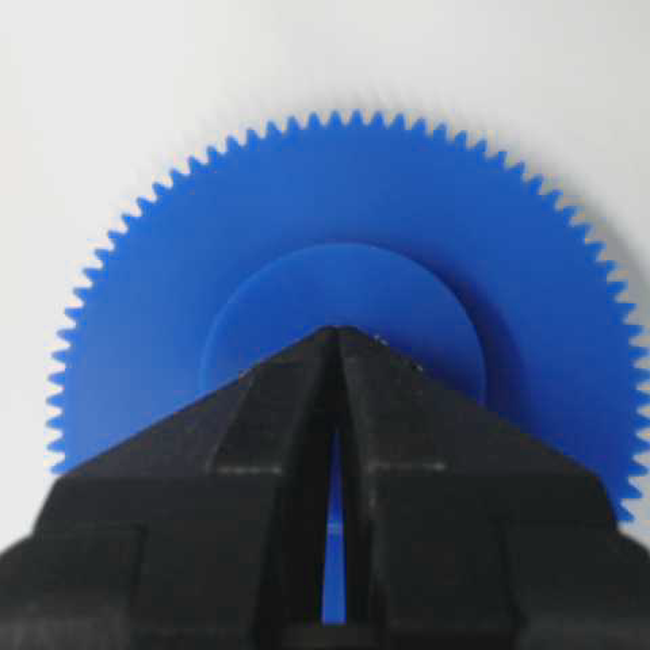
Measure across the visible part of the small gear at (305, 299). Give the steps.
Physical span ≈ 10.8 cm
Edge pixels: (89, 280), (640, 329)
Apparent span = √((640 − 89)² + (329 − 280)²) = 553 px
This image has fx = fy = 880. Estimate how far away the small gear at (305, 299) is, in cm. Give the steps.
Distance = focal length × physical span / apparent span = 880 × 10.8 / 553 = 17.2 cm
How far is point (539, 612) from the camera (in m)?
0.064
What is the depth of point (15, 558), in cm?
6.8
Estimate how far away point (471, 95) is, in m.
0.193
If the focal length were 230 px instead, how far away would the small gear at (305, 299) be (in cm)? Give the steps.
Distance = focal length × physical span / apparent span = 230 × 10.8 / 553 = 4.5 cm
